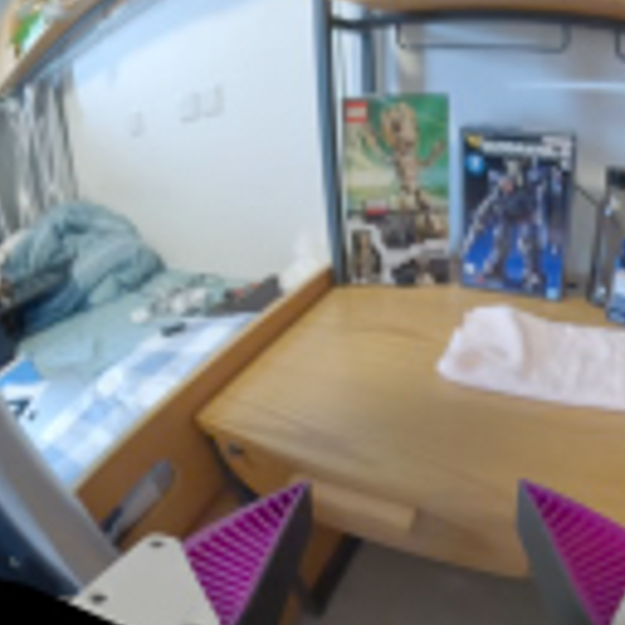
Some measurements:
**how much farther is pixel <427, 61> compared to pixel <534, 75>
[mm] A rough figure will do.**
~105 millimeters.

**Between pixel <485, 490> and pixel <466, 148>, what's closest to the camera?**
Pixel <485, 490>.

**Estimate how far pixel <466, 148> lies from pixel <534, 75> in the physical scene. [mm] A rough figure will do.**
~259 millimeters.

